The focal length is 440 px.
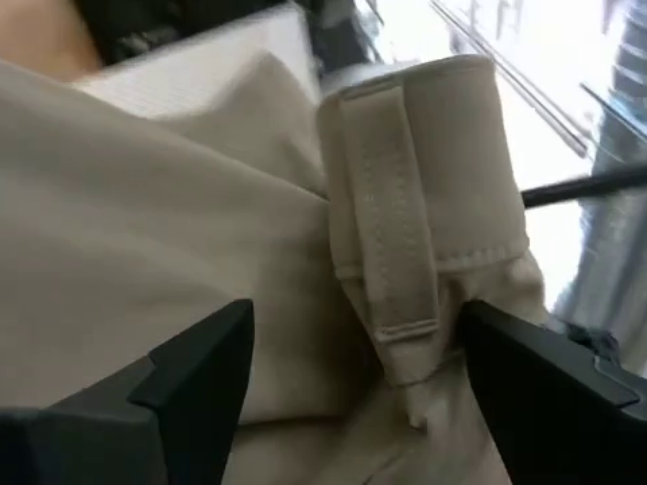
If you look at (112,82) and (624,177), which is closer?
(112,82)

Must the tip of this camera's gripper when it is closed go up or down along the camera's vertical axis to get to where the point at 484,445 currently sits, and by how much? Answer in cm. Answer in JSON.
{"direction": "down", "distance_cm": 3.2}

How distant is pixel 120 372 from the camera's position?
0.221 feet

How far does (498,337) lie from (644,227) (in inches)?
128.23

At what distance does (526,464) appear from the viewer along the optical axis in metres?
0.078

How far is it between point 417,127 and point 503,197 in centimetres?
2.5

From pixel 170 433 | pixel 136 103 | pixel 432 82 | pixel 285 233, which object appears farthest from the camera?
pixel 136 103

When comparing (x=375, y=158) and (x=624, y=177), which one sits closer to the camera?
(x=375, y=158)

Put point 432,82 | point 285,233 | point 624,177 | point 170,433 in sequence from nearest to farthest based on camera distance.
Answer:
point 170,433 < point 432,82 < point 285,233 < point 624,177

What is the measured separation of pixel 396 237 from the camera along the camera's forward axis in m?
0.098

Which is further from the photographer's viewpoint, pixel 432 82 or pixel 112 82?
pixel 112 82

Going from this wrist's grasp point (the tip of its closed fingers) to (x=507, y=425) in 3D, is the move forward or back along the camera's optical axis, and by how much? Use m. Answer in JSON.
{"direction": "back", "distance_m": 0.026}

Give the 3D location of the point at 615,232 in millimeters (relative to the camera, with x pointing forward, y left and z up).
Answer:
(2772, -1868, 65)

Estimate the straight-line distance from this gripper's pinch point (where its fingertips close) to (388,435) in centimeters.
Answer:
3.0

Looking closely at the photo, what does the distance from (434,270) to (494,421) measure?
3.3 cm

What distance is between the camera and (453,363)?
0.105 meters

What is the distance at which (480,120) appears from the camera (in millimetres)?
94

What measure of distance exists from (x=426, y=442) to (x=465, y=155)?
67 millimetres

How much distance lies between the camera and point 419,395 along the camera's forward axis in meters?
0.101

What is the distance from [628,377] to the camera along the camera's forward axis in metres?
0.066

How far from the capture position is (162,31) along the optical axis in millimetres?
455

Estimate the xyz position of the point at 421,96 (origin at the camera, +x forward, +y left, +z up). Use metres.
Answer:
(0.094, -0.021, 0.031)

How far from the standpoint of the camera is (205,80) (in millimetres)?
289

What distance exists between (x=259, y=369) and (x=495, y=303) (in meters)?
0.068

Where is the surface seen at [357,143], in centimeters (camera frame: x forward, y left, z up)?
(9.8, -0.8, 2.2)

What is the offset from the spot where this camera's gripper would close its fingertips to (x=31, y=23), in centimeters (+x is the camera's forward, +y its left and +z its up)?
(23.6, 24.3, 19.5)

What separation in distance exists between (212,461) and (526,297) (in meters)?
0.078
